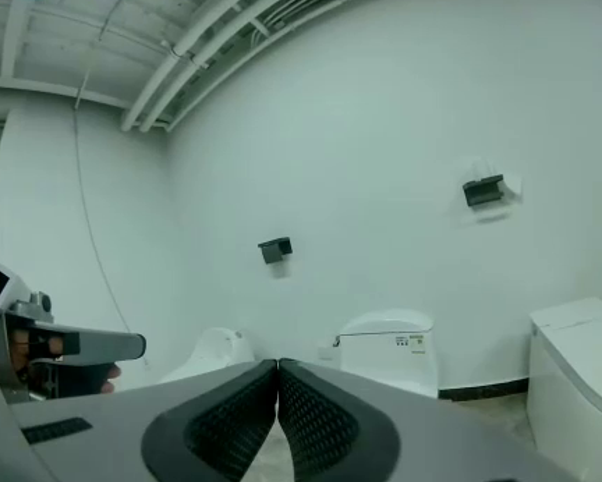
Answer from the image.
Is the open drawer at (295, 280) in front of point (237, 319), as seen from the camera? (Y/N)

This photo doesn't show any open drawer.

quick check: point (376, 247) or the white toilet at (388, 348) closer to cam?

Weighing point (376, 247) against the white toilet at (388, 348) for camera distance, the nearer is the white toilet at (388, 348).

